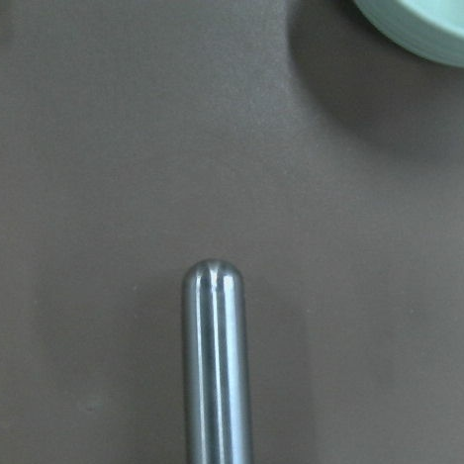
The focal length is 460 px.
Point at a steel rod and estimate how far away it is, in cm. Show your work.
Location: (215, 376)
Edges: (184, 369), (246, 366)
Span in the image = sqrt((246 - 184)**2 + (369 - 366)**2) = 62 px
True span ~ 2.4 cm
Depth = focal length * true span / span in the image = 460 * 2.4 / 62 = 17.8 cm
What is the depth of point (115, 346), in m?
0.190
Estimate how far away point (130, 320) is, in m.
0.191
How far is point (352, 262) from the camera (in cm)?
20.1
